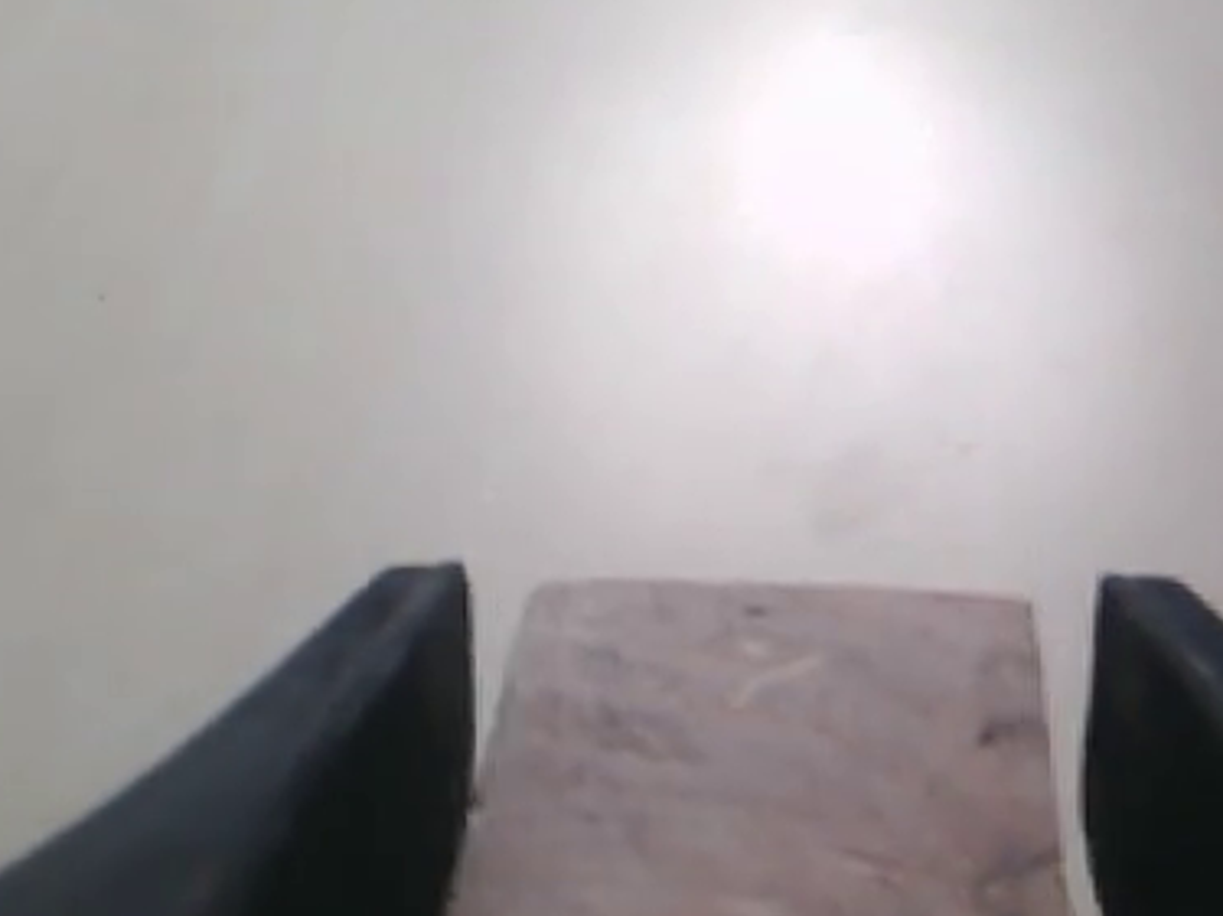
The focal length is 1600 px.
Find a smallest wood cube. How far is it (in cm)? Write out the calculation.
Pixel: (774, 839)
Edge pixels: (468, 847), (1061, 847)
Span in the image = 1061 - 468 = 593 px
Physical span ≈ 3.7 cm
Depth = focal length × physical span / span in the image = 1600 × 3.7 / 593 = 10.0 cm
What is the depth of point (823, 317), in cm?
52.1
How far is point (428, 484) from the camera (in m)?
0.46
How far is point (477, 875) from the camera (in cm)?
9.9
